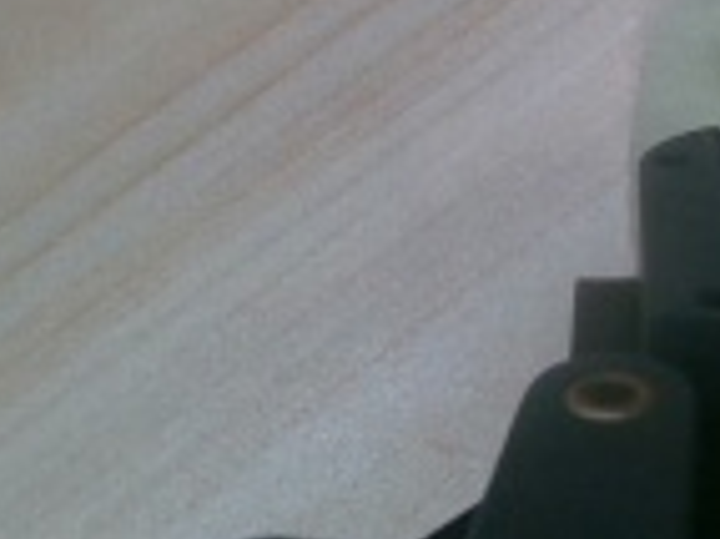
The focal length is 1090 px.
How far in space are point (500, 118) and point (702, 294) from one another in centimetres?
4.6

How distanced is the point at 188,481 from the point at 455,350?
28 millimetres

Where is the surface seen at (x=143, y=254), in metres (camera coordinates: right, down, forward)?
(-0.021, -0.002, 0.121)

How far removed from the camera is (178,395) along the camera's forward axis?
0.116 metres

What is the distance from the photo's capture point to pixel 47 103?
12.7 cm

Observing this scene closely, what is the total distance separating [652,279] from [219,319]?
0.170 ft

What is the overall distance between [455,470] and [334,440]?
12 millimetres

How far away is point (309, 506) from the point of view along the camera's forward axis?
112mm

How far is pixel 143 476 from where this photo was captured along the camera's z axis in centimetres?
11.5

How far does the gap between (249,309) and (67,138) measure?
2.8cm

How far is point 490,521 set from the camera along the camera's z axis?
0.063m

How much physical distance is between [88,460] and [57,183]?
0.029 meters

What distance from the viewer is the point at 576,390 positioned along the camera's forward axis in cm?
7.3

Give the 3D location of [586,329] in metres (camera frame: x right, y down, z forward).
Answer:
(0.018, 0.005, 0.086)

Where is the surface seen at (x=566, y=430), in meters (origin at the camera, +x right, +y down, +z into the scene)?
(0.013, 0.010, 0.069)

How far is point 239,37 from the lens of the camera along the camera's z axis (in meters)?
0.125

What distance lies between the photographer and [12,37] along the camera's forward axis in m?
0.129

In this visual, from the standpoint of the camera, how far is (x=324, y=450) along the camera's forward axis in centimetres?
11.3
